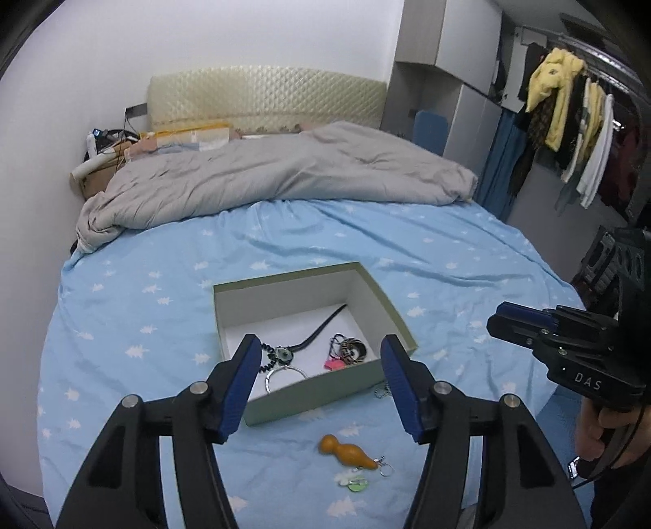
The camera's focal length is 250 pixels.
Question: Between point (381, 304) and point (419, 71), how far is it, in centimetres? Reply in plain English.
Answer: Roughly 222.6 centimetres in a straight line.

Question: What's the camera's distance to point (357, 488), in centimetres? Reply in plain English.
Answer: Estimated at 23.3 centimetres.

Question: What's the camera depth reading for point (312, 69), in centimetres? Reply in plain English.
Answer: Close to 132.2 centimetres.

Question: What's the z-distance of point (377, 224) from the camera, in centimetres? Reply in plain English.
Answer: About 72.7 centimetres.

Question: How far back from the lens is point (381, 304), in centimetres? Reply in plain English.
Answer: Approximately 38.3 centimetres.

